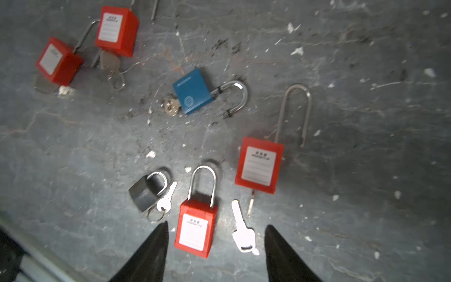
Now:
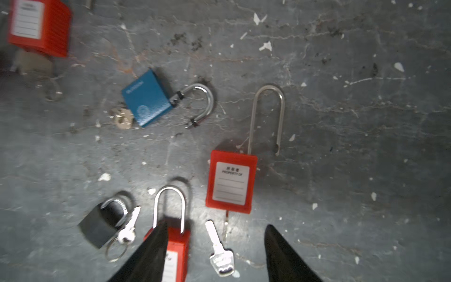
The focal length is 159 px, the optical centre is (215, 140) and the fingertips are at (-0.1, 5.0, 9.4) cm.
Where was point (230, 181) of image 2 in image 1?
[258, 164]
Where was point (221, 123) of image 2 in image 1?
[252, 115]
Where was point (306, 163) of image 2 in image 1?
[329, 157]
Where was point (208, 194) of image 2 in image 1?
[237, 173]
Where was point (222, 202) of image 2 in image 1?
[249, 182]
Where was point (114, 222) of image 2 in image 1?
[156, 191]
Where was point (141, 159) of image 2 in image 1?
[182, 141]
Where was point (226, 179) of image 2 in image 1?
[255, 162]
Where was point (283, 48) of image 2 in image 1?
[313, 53]
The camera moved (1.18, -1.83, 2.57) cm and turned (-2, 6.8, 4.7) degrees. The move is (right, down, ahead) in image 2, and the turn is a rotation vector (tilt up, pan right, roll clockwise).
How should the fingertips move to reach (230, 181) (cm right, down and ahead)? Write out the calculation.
Same point in image 1: (258, 164)
Lens distortion: small
Corrected for the turn = (258, 164) rotated by (2, -6.8, -4.7) degrees = (240, 155)
Shift in y = 155 - 181 = -26 px
Pixels from centre = 155 - 140 = 15 px
Depth = (focal length * move down - pixels from centre * move ahead) / shift = (159 * (-1.83) - 15 * 2.57) / (-26) = (-290.97 - 38.55) / (-26) = -329.52 / (-26) = 12.7 cm
Right of the camera: about 1.2 cm
Down from the camera: about 3.0 cm
From the fingertips = (right, down, depth) - fingertips = (1.2, 3.0, 12.7) - (-0.1, 5.0, 9.4) = (1.3, -2.0, 3.3) cm
If I closed now, would that point be between the fingertips? no
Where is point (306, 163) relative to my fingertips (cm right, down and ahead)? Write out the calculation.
Same point in image 1: (329, 157)
Lens distortion: small
Corrected for the turn = (329, 157) rotated by (2, -6.8, -4.7) degrees = (303, 142)
Shift in y = 142 - 163 = -21 px
Pixels from centre = 142 - 140 = 2 px
Depth = (focal length * move down - pixels from centre * move ahead) / shift = (159 * (-1.83) - 2 * 2.57) / (-21) = (-290.97 - 5.14) / (-21) = -296.11 / (-21) = 14.1 cm
Right of the camera = (x - centre x) * depth / focal length = (306 - 215) * 14.1 / 159 = 8.1 cm
Down from the camera = (y - centre y) * depth / focal length = (163 - 140) * 14.1 / 159 = 2.0 cm
From the fingertips = (right, down, depth) - fingertips = (8.1, 2.0, 14.1) - (-0.1, 5.0, 9.4) = (8.2, -3.0, 4.7) cm
If I closed now, would that point be between the fingertips? no
